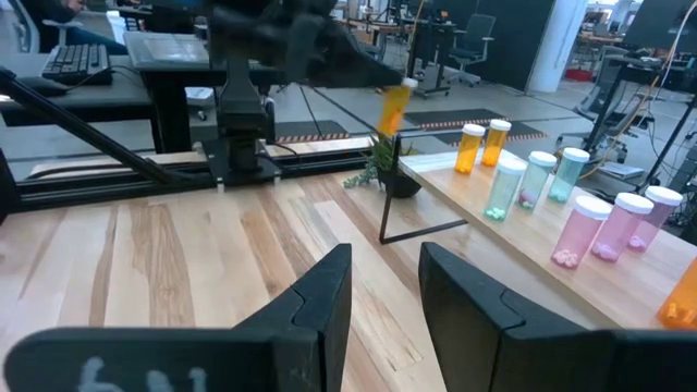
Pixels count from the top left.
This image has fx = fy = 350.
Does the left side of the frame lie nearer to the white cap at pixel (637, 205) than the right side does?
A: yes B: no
B
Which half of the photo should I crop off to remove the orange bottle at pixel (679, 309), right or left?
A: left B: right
B
